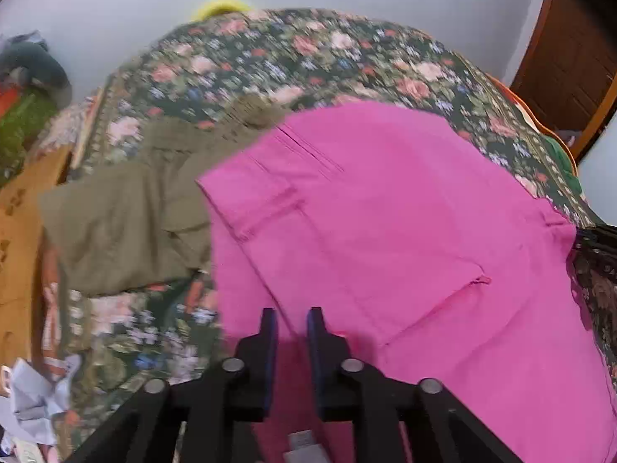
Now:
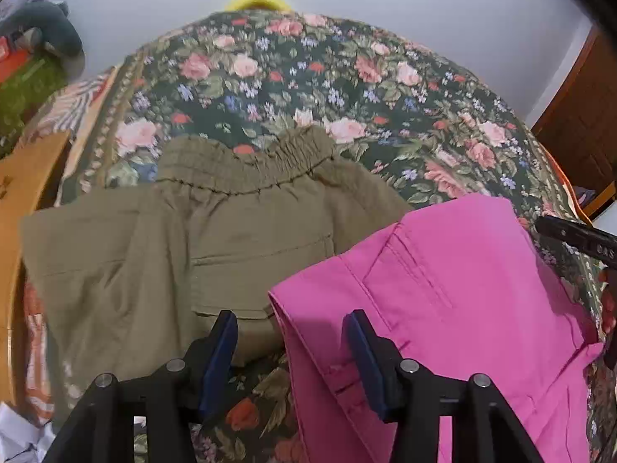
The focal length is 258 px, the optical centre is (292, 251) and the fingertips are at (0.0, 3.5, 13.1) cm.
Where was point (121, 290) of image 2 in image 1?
[113, 226]
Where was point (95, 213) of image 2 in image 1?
[96, 181]
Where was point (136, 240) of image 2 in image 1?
[124, 192]
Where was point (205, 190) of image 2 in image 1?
[173, 152]
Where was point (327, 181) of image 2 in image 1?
[259, 126]
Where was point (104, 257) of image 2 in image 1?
[102, 207]
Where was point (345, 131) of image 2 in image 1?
[286, 94]
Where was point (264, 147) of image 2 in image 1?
[220, 118]
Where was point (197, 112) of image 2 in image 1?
[167, 105]
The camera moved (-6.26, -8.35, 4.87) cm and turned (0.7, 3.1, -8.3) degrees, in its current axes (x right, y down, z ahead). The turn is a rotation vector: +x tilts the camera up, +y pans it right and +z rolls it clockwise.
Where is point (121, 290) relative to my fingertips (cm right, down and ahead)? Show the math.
In image 1: (113, 226)
Lens distortion: too large to triangulate
Depth: about 16.7 cm
Right of the camera: about -13.3 cm
Down from the camera: about 3.1 cm
Offset = (right, down, depth) - fingertips = (-13.3, 3.1, 16.7) - (0.0, 3.5, 13.1) = (-13.3, -0.4, 3.6) cm
Between the fingers? no
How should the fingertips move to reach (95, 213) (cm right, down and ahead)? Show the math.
In image 1: (96, 181)
Lens distortion: too large to triangulate
Depth: about 18.1 cm
Right of the camera: about -17.8 cm
Down from the camera: about -3.4 cm
Offset = (right, down, depth) - fingertips = (-17.8, -3.4, 18.1) - (0.0, 3.5, 13.1) = (-17.8, -6.9, 5.0) cm
Between the fingers? no
